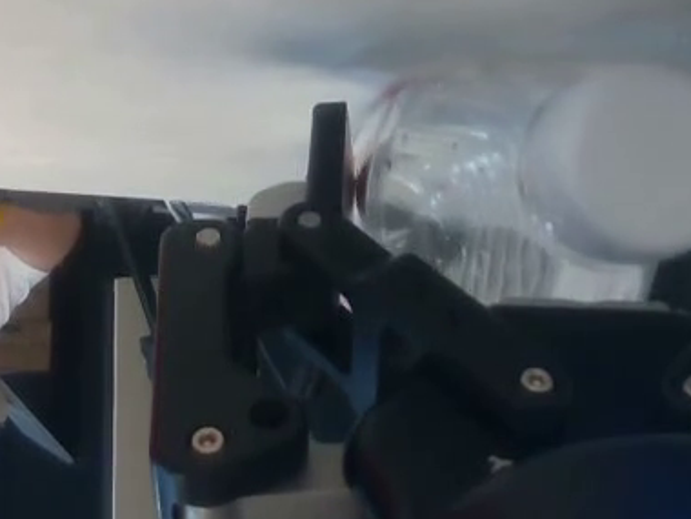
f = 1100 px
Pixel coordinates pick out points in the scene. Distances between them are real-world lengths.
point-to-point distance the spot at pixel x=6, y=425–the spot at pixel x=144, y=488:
8.3 ft
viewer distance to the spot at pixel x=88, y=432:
11.5 ft
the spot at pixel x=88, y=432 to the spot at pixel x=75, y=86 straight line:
11.0 ft
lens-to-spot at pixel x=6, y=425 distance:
12.5 ft
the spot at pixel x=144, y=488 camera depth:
4.8 ft
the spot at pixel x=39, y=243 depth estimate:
6.0 ft
